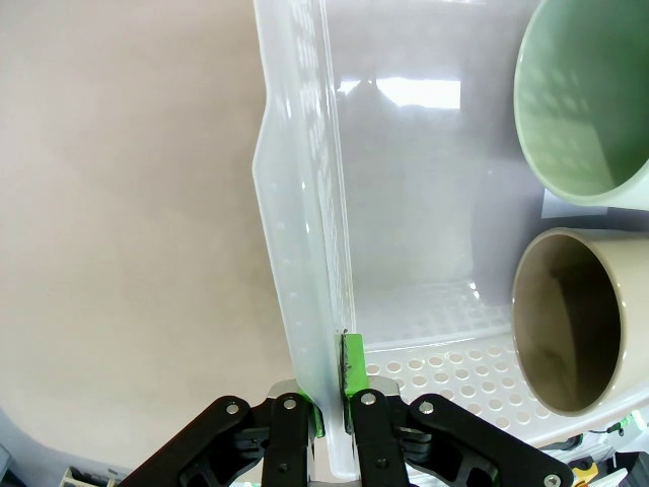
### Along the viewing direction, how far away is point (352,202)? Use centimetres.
17.3cm

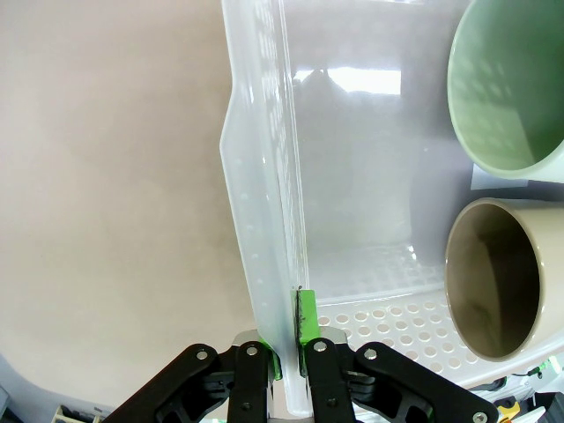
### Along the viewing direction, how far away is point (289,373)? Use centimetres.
11.2cm

